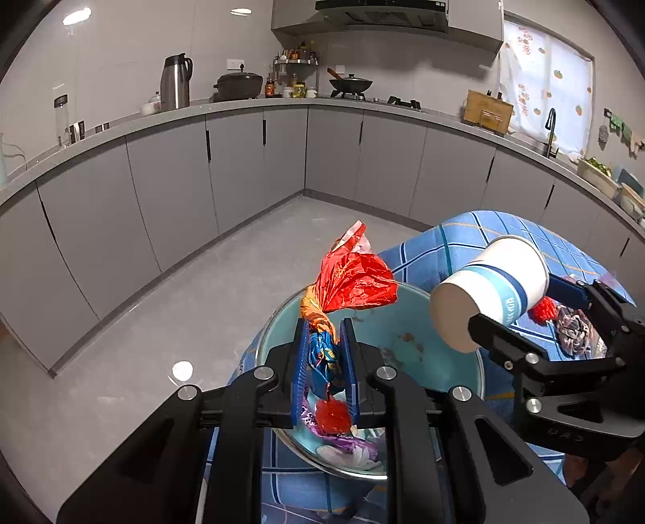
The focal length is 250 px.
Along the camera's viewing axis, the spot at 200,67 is 112 cm out.
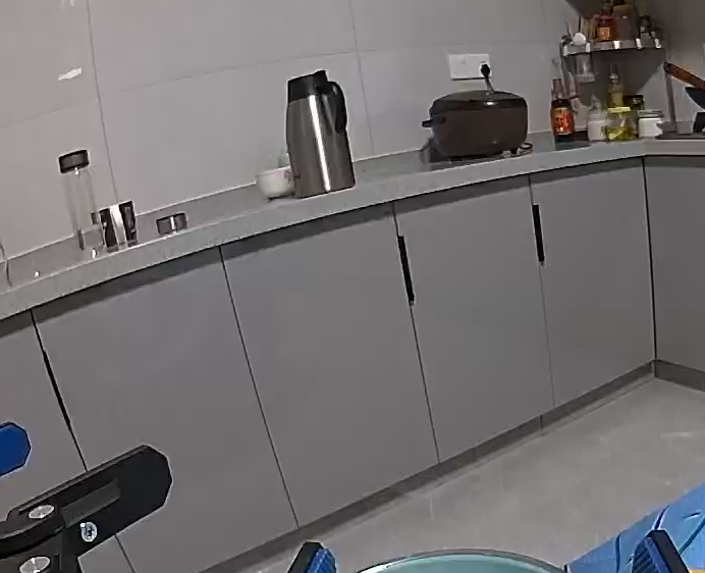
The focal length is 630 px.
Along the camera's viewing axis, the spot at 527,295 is 157 cm out.
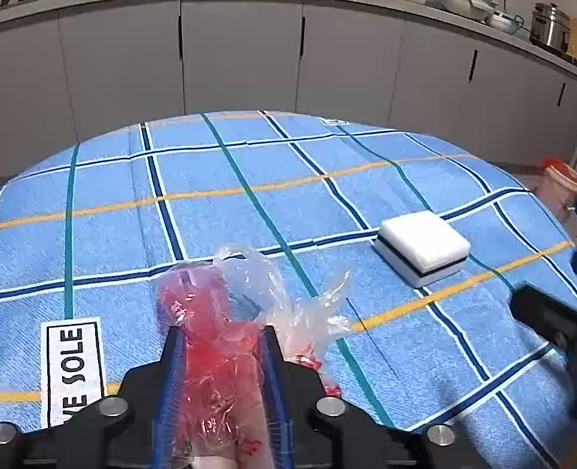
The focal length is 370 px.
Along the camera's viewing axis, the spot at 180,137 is 38 cm out.
